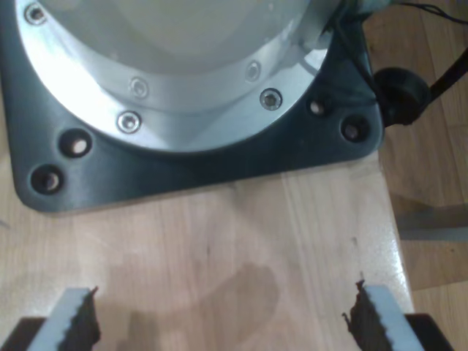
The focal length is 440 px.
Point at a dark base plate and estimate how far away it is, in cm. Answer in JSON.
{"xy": [115, 172], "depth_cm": 17.4}
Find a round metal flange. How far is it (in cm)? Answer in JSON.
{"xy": [179, 124], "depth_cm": 14.5}
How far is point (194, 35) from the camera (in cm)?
8.3
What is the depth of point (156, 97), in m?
0.12
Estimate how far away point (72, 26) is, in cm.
9.0
